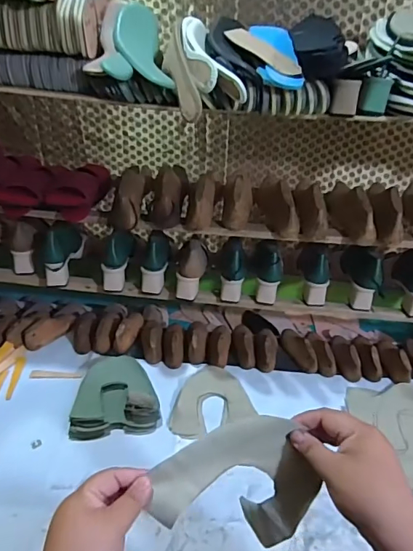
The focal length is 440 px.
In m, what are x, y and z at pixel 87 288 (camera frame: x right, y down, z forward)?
(-0.293, 0.031, 1.088)

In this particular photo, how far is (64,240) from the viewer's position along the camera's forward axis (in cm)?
105.7

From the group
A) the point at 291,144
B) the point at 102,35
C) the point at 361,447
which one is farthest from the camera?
the point at 291,144

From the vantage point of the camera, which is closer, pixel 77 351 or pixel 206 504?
pixel 206 504

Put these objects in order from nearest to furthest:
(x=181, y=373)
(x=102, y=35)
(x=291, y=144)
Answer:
(x=102, y=35) → (x=181, y=373) → (x=291, y=144)

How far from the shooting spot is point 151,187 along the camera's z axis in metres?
1.06

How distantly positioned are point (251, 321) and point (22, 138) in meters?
0.84

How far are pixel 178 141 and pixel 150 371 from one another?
62.6 centimetres

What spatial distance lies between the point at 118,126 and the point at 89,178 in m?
0.29

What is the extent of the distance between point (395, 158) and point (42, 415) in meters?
1.07

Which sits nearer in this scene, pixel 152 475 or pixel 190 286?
pixel 152 475

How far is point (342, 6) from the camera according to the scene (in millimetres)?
1003

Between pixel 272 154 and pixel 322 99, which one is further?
pixel 272 154

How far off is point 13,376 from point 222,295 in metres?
0.50

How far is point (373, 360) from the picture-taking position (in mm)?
1007

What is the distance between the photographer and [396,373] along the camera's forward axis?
3.290ft

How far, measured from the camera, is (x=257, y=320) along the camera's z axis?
1349 millimetres

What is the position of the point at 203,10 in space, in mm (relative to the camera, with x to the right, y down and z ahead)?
(-8, -621, 1034)

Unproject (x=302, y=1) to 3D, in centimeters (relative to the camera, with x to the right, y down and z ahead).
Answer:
(22.0, -62.5, 100.7)

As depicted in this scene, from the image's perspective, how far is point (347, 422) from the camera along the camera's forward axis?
16.14 inches

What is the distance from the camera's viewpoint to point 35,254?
1.09m

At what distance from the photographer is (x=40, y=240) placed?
3.565 feet

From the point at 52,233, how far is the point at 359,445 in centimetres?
82.1
